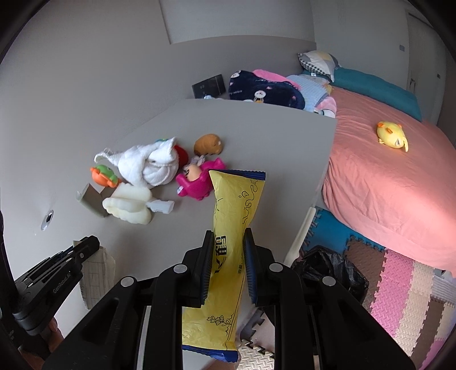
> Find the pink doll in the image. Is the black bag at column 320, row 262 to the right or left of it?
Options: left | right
right
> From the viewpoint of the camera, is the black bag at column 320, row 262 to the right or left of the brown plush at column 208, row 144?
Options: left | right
right
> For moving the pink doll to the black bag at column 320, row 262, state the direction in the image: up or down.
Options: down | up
down
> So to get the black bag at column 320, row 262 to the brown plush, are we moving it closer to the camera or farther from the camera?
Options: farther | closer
closer
